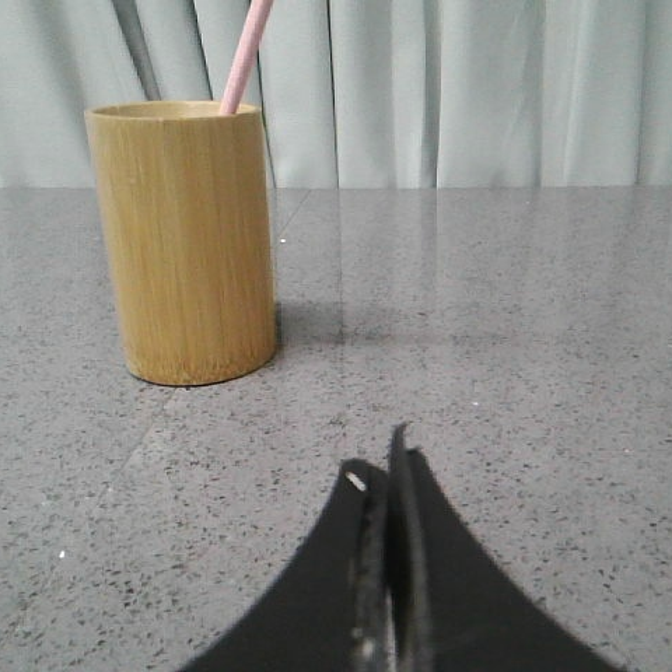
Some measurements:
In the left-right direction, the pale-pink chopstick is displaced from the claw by 0.053 m left.
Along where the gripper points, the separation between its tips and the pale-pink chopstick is 0.220 m.
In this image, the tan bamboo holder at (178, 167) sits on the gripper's left.
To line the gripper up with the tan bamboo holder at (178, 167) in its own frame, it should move 0.090 m left and 0.027 m up.
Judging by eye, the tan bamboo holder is 0.305 m from the camera.
